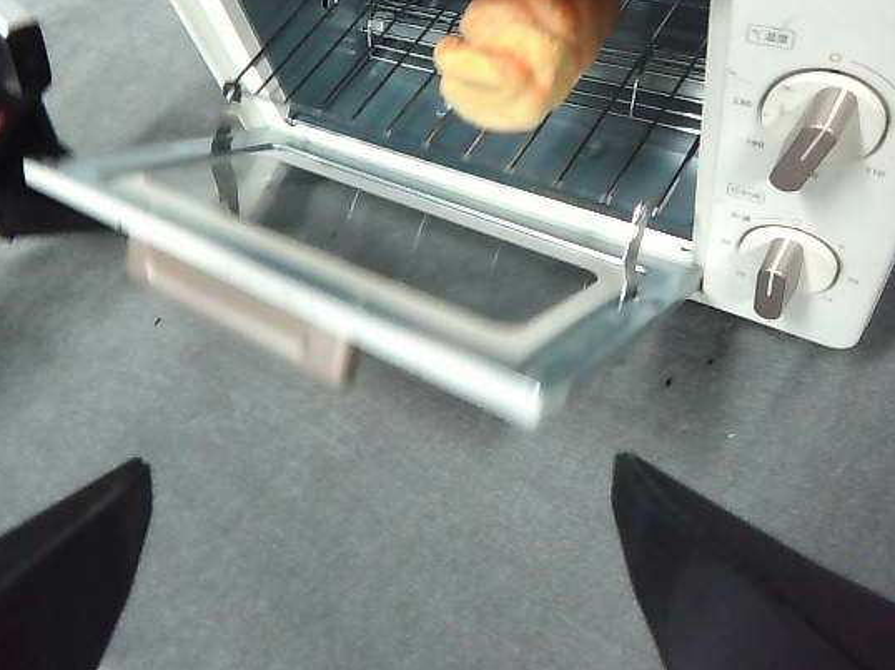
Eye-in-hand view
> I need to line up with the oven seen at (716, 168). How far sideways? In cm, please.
right by 12.3 cm
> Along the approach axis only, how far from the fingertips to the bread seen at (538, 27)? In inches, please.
approx. 9.6 in
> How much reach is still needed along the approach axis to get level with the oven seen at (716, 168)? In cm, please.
approx. 17.2 cm
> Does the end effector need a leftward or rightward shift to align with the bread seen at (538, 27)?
right
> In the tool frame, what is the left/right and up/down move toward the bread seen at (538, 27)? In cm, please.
right by 6.9 cm, then up by 6.4 cm
